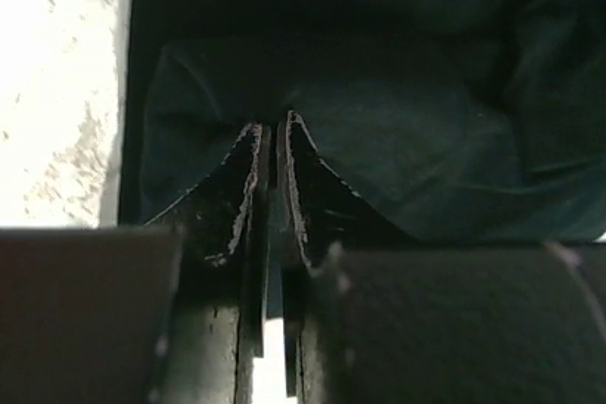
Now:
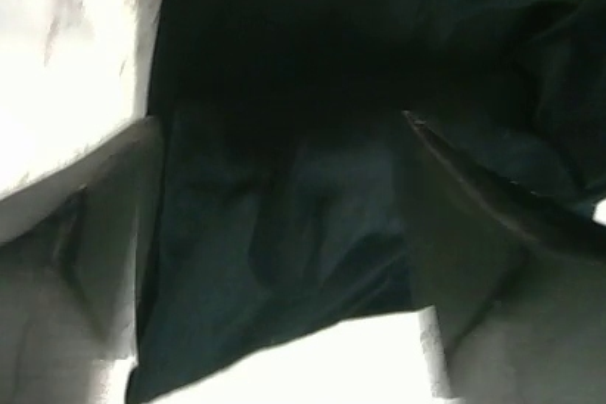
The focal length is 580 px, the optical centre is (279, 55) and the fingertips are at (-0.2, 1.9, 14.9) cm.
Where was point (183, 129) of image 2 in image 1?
[168, 66]
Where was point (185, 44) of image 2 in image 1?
out of view
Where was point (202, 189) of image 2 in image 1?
[184, 124]
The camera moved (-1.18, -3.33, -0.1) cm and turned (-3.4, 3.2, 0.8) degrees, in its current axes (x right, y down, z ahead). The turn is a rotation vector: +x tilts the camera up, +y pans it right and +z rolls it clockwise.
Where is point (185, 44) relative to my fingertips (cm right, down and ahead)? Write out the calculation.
Same point in image 1: out of view, so can't triangulate
Depth ≈ 16.9 cm
Right of the camera = (x − centre x) × depth ÷ focal length = (185 − 279) × 16.9 ÷ 580 = -2.7 cm
Down from the camera = (y − centre y) × depth ÷ focal length = (44 − 55) × 16.9 ÷ 580 = -0.3 cm
Offset = (right, down, depth) − fingertips = (-2.7, -0.3, 16.9) − (-0.2, 1.9, 14.9) = (-2.5, -2.2, 2.0) cm
Between the fingers? no
